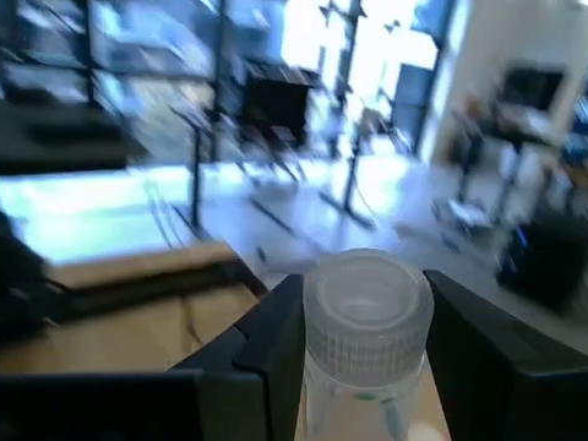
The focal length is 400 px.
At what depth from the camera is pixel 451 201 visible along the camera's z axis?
12.499 feet

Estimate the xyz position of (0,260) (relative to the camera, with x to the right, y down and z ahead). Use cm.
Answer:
(-37.3, 5.1, 53.7)

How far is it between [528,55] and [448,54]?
33.37 inches

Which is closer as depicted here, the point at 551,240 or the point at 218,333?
the point at 218,333

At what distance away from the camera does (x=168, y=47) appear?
338.2 centimetres

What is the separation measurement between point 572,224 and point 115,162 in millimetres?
2681

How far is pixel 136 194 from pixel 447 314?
10.813ft

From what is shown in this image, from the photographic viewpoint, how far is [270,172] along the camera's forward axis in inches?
157.22

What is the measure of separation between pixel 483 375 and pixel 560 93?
3486mm

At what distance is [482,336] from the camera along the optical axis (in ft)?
0.219

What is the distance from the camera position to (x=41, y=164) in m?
0.878

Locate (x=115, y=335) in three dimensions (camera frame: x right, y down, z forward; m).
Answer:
(-0.261, 0.169, 0.607)

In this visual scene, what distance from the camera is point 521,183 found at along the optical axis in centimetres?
332.4

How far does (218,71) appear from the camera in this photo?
3.578m

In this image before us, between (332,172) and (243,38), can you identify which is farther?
(332,172)

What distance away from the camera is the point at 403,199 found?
3.862 m

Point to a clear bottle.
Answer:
(365, 331)

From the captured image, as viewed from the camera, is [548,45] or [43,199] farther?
[548,45]
